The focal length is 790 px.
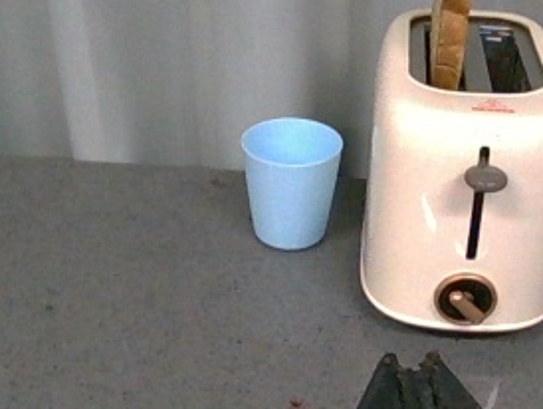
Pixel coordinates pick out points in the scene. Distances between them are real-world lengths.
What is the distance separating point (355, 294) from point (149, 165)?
0.896 feet

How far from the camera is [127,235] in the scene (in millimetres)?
651

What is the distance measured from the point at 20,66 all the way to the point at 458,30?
42.9cm

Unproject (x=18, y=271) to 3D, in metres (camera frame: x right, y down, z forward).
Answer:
(-0.190, 0.050, 0.611)

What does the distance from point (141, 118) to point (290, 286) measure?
254 mm

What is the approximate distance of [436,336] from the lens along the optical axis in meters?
0.537

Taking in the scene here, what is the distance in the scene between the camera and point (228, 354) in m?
0.524

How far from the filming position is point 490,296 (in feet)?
1.623

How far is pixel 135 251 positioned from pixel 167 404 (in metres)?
0.173

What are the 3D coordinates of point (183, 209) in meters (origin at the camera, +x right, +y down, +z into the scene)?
(-0.074, 0.004, 0.685)

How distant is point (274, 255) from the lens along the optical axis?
2.051ft

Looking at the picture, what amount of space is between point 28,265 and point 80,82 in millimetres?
182

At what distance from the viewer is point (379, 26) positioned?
0.671 m

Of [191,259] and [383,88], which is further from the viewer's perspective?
[191,259]

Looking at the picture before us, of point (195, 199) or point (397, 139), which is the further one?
point (195, 199)

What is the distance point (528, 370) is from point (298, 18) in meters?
0.344

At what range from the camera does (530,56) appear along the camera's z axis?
1.814ft

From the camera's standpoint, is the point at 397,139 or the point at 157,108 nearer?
the point at 397,139

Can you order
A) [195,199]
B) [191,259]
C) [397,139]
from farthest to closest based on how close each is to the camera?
[195,199] → [191,259] → [397,139]

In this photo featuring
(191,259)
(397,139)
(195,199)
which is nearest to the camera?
(397,139)

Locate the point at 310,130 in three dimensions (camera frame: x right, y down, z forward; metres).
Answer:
(0.032, -0.060, 0.640)

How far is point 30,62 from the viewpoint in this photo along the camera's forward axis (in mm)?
744

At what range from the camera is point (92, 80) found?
2.322ft
